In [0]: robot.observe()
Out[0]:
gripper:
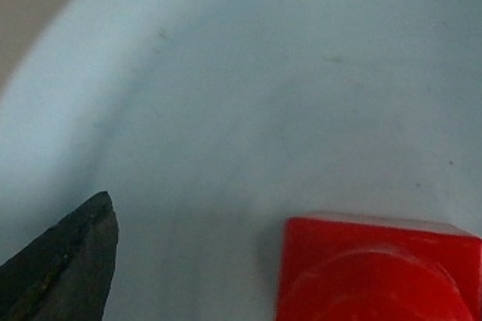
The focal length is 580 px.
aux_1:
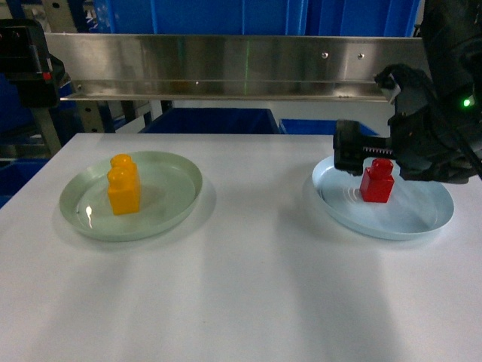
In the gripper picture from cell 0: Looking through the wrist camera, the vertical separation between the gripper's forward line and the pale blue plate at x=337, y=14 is 0.7 inches up.
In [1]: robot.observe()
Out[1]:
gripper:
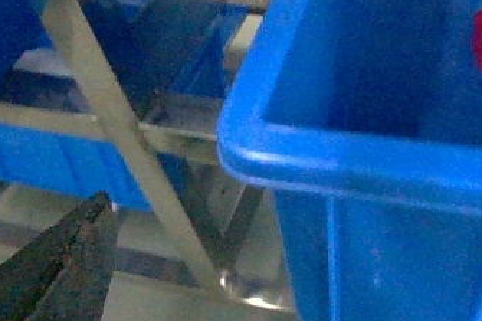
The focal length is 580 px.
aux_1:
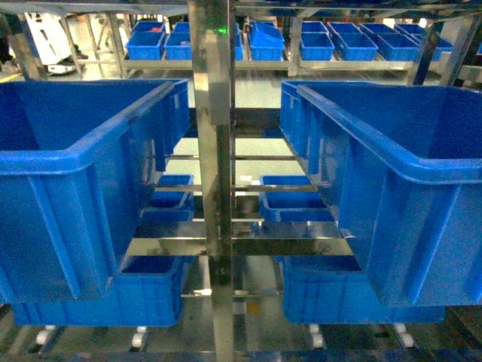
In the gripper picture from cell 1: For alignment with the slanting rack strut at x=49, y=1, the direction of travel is left.
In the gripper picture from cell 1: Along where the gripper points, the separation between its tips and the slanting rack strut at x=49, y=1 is 10.3 inches.
